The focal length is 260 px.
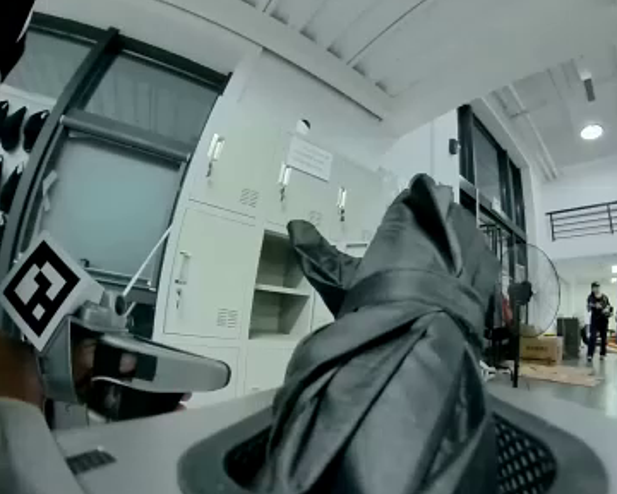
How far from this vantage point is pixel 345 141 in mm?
1910

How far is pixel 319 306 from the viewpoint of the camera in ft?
3.514

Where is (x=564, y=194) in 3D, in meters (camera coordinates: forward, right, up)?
(3.733, 5.377, 1.267)

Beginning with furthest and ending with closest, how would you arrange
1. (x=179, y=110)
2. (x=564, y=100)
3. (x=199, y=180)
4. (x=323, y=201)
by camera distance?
(x=564, y=100) > (x=179, y=110) > (x=323, y=201) > (x=199, y=180)

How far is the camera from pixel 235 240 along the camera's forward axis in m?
0.986

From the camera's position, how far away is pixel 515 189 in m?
4.334

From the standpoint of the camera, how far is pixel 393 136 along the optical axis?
2183 mm

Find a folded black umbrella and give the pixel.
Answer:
(395,410)

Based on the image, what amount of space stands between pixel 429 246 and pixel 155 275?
172.2cm

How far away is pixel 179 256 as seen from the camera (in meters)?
0.891

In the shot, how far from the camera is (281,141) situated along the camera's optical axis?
44.36 inches

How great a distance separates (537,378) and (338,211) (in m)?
3.212

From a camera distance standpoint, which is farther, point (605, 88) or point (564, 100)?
point (564, 100)

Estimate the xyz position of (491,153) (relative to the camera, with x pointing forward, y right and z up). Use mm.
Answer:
(4101, 3475, 1958)

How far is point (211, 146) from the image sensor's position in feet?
3.232

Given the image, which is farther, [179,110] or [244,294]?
[179,110]

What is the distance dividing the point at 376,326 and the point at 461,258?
0.050 m

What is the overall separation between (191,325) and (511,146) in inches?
242.58
